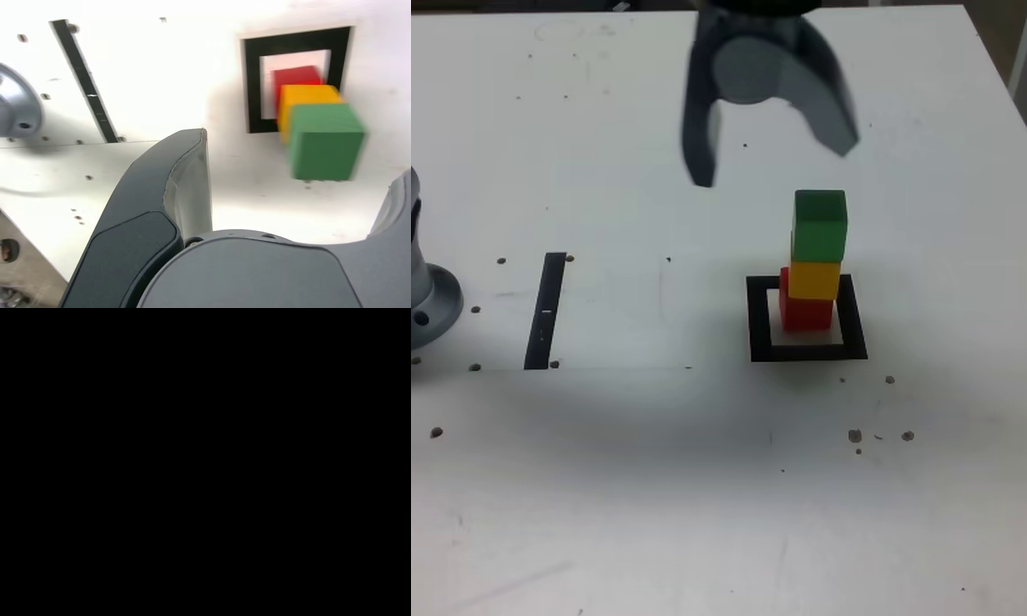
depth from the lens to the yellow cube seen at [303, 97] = 19.4 centimetres.
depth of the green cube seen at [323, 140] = 15.6 centimetres.
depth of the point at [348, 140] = 15.3 centimetres.
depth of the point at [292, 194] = 35.1 centimetres.
